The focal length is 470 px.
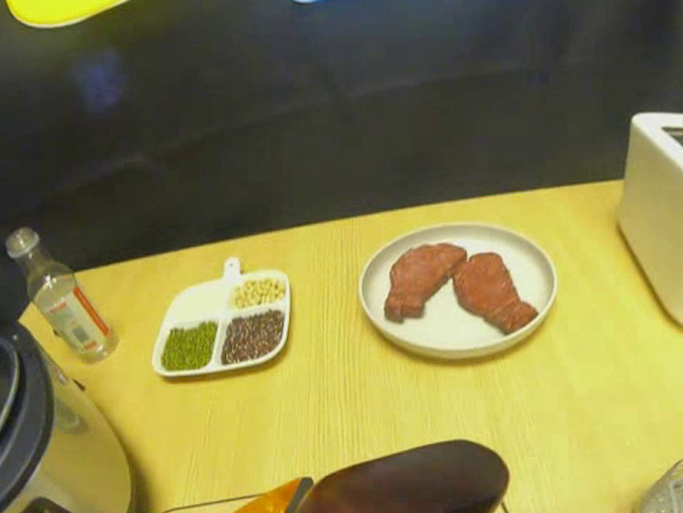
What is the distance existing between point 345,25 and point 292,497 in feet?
2.020

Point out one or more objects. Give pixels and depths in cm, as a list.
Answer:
- small bottle (65, 297): 46.4 cm
- table (597, 400): 32.5 cm

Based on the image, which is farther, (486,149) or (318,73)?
(486,149)

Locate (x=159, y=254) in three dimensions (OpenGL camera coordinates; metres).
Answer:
(-0.303, 0.008, -0.726)

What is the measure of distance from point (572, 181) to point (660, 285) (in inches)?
14.64

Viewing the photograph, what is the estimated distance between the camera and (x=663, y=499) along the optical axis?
190 mm

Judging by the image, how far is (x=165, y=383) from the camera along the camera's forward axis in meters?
0.462

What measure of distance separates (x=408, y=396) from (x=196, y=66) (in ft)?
1.767

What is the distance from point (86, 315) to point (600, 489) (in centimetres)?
56.5

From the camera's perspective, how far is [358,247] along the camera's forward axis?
609mm

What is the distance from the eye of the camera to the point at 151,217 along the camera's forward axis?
2.252 feet

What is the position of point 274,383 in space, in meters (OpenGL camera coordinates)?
(-0.066, -0.140, -0.431)

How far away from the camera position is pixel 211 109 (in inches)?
23.67

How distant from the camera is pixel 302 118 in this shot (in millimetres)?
619

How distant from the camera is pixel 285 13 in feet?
1.751

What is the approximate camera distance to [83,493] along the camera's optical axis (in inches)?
9.72

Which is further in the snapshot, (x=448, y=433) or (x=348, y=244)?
(x=348, y=244)

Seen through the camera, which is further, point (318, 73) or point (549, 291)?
point (318, 73)
